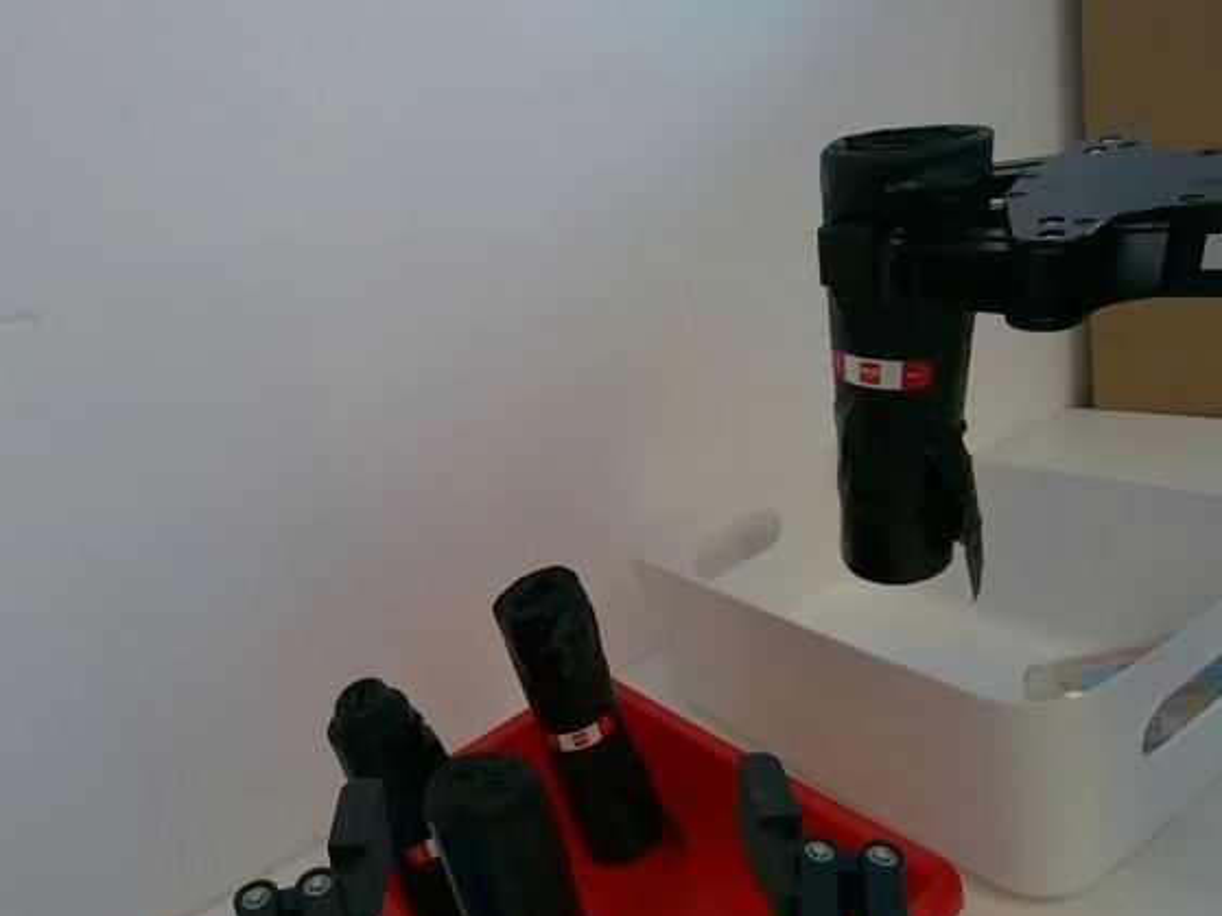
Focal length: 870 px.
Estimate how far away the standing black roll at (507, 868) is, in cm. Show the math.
Physical size ≈ 4.0 cm
Edge pixels: (450, 887), (565, 850)
Size in the image = √((565 - 450)² + (887 - 850)²) = 121 px
Distance = focal length · physical size / size in the image = 870 · 4.0 / 121 = 28.8 cm
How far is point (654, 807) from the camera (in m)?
0.443
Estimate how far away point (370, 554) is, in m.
0.520
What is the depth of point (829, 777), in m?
0.440
